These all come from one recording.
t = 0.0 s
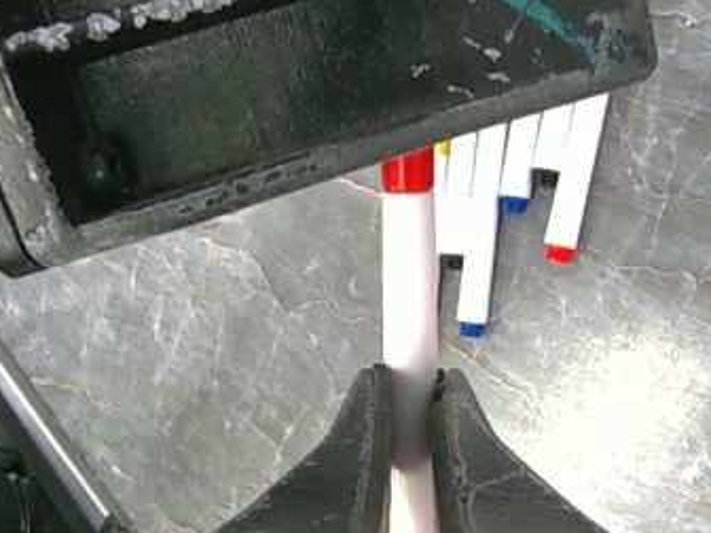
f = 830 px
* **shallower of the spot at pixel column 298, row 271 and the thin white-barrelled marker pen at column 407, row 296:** The thin white-barrelled marker pen at column 407, row 296
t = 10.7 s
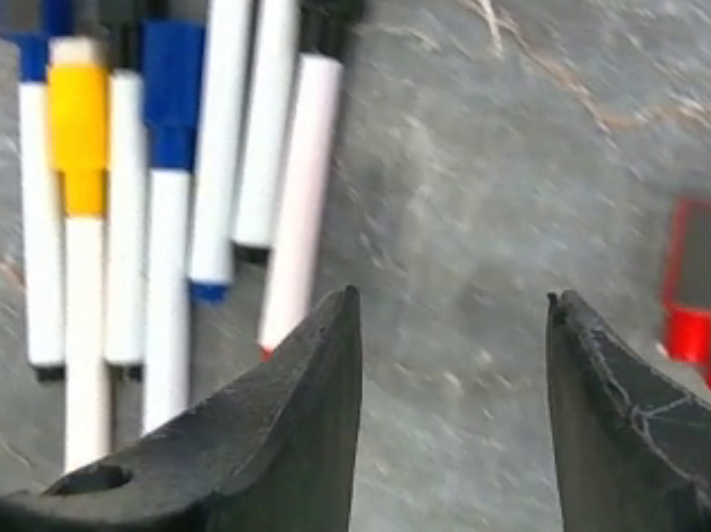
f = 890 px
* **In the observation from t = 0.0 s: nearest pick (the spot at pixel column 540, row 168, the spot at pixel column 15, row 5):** The spot at pixel column 15, row 5
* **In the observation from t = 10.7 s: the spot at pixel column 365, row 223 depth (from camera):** 20.6 centimetres
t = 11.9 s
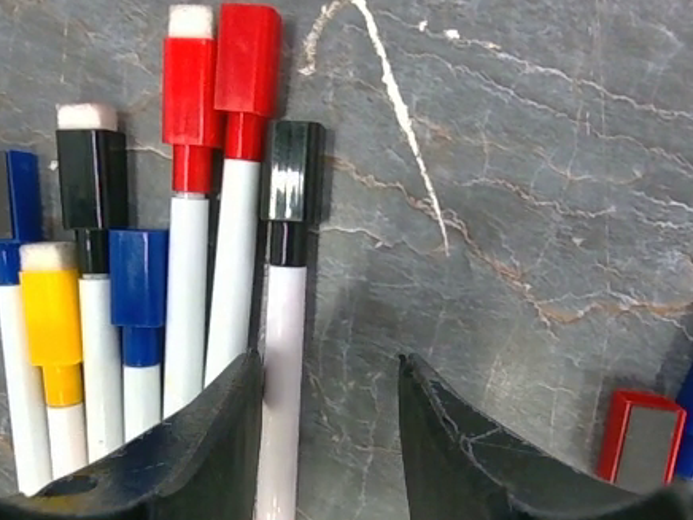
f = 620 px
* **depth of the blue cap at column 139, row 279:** 14.8 centimetres
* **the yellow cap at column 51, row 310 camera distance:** 15.0 centimetres
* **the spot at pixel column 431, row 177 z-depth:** 15.0 centimetres
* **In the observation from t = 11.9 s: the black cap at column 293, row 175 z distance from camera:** 14.3 centimetres
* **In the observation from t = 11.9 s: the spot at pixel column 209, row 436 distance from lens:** 9.1 centimetres
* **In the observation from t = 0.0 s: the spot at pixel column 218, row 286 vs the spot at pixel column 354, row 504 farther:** The spot at pixel column 218, row 286
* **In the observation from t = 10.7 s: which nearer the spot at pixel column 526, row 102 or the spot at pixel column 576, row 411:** The spot at pixel column 576, row 411
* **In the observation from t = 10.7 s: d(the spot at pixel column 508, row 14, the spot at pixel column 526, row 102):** 2.0 centimetres
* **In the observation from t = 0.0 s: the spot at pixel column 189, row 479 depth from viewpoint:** 34.3 centimetres
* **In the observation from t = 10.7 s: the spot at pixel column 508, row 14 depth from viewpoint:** 19.4 centimetres
